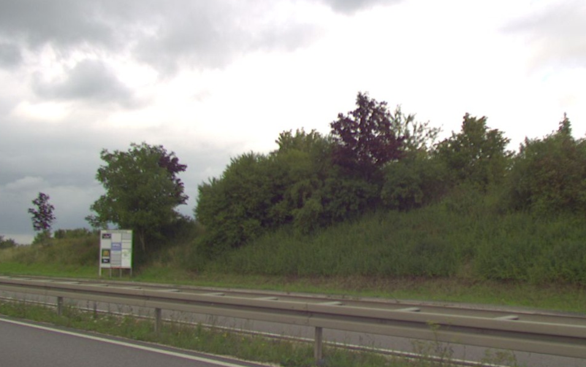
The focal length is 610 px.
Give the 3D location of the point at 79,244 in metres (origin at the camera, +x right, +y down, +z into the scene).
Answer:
(-19.84, 5.58, 58.35)

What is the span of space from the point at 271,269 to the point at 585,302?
1825cm

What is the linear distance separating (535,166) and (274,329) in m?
20.4

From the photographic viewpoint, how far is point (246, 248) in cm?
4048

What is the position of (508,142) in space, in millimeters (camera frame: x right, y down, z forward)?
(14040, -2573, 39215)

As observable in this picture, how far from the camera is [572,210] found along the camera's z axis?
27.0 metres

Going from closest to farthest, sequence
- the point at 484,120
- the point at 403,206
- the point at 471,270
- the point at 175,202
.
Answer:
the point at 471,270
the point at 403,206
the point at 484,120
the point at 175,202

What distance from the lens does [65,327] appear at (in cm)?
1188

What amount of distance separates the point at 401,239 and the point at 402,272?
10.1ft

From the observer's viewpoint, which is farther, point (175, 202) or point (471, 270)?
point (175, 202)

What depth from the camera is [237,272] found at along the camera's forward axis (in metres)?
37.3

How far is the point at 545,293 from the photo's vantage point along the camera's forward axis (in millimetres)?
22912

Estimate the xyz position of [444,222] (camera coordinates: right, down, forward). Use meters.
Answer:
(7.85, 1.95, 31.13)

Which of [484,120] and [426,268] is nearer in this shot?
[426,268]

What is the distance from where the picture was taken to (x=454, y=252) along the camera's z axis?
1101 inches

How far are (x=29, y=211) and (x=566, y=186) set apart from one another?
5086 centimetres

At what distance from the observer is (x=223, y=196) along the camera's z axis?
129 ft

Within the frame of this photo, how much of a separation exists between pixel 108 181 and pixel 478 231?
2838 cm

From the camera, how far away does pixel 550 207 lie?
27.4 meters

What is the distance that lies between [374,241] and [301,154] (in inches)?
421

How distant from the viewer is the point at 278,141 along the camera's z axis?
170 feet

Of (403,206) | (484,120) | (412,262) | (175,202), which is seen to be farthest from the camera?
(175,202)

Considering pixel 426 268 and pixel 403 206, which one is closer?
pixel 426 268
